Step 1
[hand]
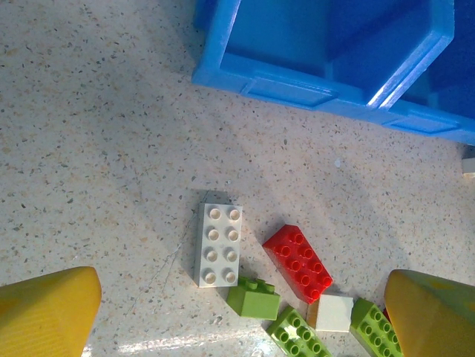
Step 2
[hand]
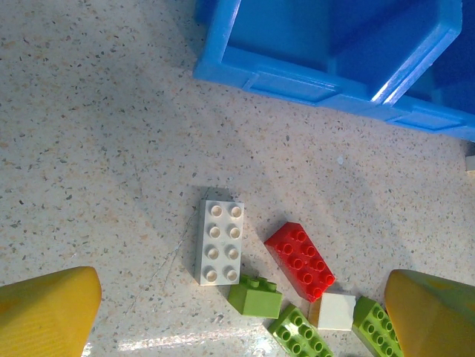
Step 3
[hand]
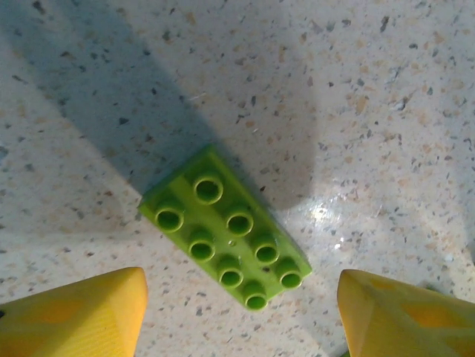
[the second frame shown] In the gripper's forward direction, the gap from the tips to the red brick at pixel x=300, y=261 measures 0.117 m.
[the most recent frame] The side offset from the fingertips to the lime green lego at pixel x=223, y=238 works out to 0.006 m to the left.
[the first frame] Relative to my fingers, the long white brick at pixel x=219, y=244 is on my left.
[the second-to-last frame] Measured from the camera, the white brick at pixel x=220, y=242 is 0.220 m away.
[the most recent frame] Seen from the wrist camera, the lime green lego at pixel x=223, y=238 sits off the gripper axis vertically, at 0.007 m up.
